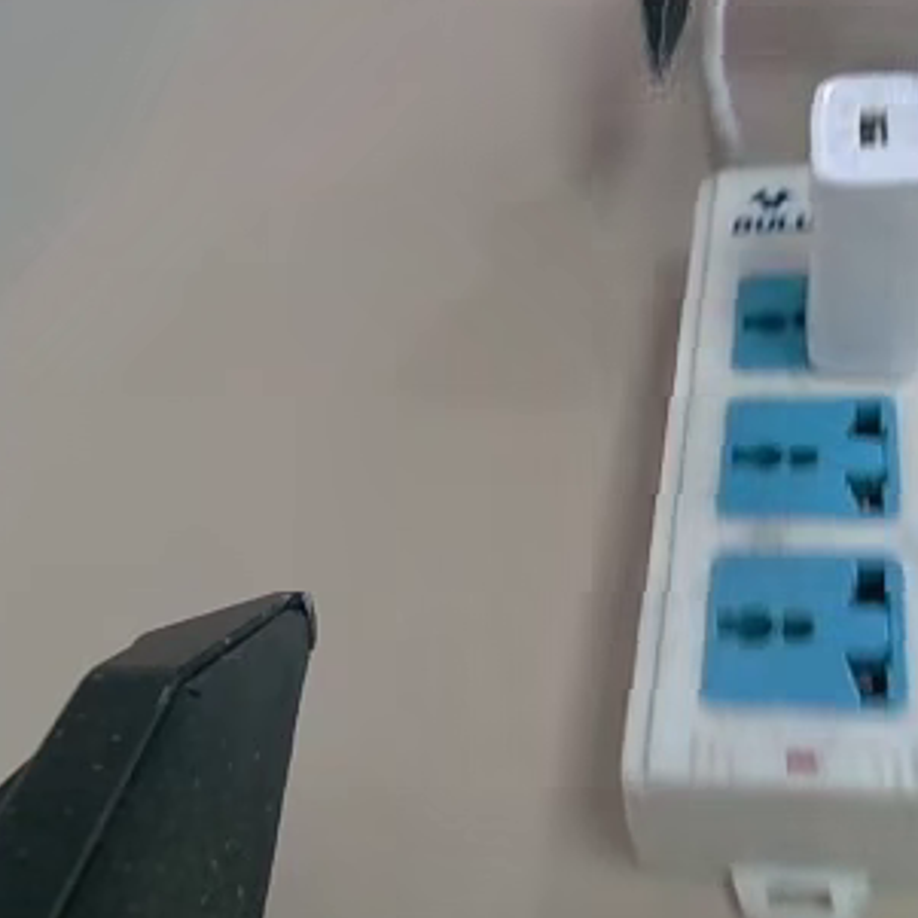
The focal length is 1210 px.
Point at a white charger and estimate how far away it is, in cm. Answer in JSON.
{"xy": [873, 123], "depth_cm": 22.0}
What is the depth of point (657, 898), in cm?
21.8
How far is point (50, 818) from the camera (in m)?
0.065
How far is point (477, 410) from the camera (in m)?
0.306
